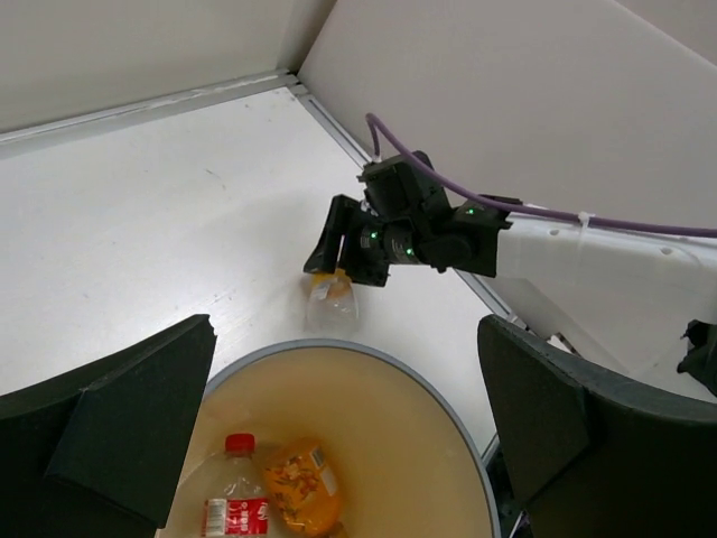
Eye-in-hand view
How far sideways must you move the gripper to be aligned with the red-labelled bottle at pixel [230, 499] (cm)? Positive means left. 11.7
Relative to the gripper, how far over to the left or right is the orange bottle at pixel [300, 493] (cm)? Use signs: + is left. 5.6
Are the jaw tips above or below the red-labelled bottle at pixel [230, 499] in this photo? above
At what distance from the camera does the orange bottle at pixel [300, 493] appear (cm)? 44.0
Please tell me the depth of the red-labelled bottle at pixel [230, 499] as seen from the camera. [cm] 40.5
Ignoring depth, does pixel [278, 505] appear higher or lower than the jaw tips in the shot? lower
